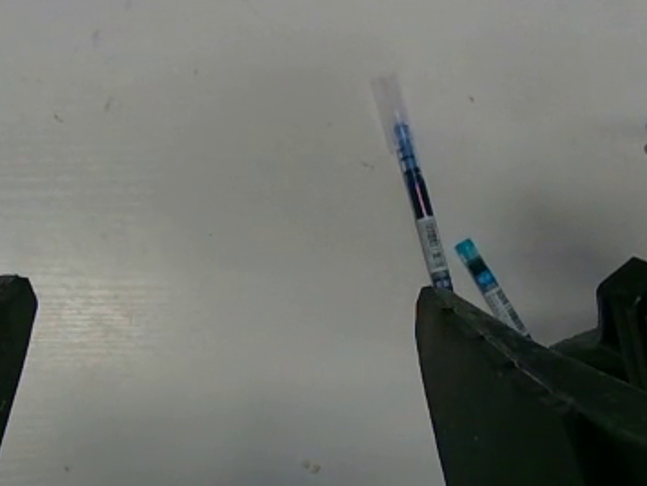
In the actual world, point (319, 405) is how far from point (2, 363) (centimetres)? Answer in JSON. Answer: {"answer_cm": 24.4}
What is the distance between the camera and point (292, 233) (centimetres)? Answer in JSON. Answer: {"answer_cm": 37.3}
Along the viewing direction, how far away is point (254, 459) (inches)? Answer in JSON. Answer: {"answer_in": 13.7}
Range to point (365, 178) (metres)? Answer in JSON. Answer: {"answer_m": 0.389}
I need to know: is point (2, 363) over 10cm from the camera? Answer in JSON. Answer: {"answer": true}
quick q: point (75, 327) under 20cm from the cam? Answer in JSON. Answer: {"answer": false}
